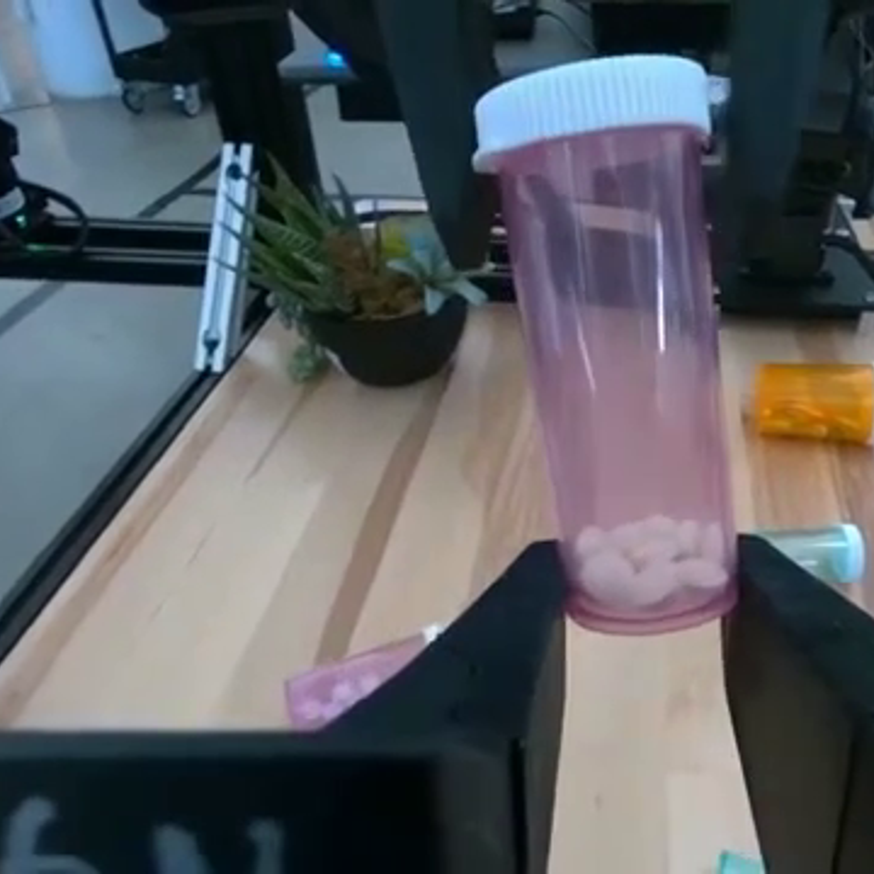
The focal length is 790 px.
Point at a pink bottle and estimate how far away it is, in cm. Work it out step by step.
Position in the image: (617, 365)
Edges: (589, 60), (620, 632)
Apparent span = √((620 - 589)² + (632 - 60)²) = 573 px
Real span ≈ 6.5 cm
Distance from the camera = focal length · real span / apparent span = 790 · 6.5 / 573 = 9.0 cm
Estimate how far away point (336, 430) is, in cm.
44.8
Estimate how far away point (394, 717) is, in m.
0.06
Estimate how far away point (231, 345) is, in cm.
50.8
